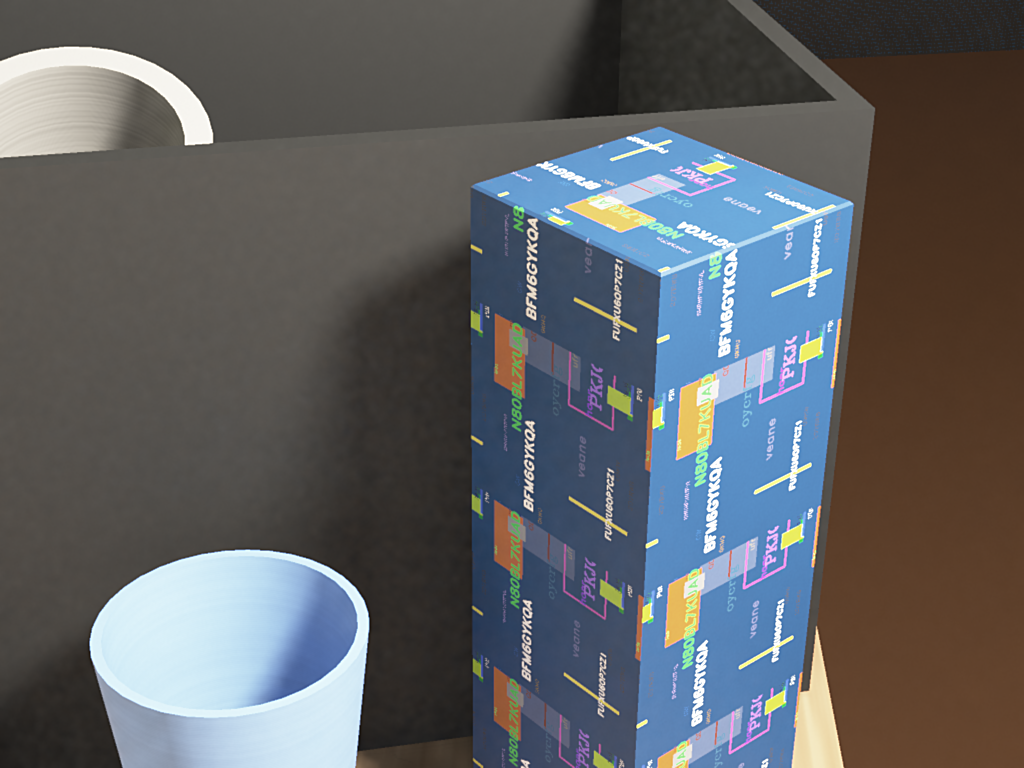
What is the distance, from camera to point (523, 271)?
1.500ft

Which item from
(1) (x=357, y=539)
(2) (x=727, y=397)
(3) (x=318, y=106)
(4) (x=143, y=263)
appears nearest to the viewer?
(2) (x=727, y=397)

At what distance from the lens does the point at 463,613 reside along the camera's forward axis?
0.579 m

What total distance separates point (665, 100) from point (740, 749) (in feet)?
0.947

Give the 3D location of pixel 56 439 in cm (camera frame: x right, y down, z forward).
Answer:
(-13.5, 1.6, 51.8)

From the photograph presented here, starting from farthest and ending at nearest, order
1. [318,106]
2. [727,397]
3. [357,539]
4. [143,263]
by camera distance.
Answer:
[318,106] > [357,539] > [143,263] > [727,397]

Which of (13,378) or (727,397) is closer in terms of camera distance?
(727,397)

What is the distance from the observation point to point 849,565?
7.696 feet

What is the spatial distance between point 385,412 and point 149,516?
0.260 feet

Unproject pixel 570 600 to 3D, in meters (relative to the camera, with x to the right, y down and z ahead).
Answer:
(0.016, 0.060, 0.488)

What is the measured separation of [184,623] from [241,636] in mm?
19

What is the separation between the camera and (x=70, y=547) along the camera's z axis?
0.536 m

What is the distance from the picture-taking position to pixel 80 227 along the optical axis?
48.8 centimetres

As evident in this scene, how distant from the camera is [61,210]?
484 millimetres

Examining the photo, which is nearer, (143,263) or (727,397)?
(727,397)

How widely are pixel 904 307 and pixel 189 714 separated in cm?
269.6

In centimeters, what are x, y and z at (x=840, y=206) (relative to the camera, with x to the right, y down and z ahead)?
(8.5, -4.6, 45.3)

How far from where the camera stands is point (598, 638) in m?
0.483

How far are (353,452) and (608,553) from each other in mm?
108

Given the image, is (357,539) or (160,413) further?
(357,539)

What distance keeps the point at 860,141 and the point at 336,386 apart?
174 mm

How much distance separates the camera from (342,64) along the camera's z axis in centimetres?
74.2

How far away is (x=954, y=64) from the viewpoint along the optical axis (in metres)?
4.185
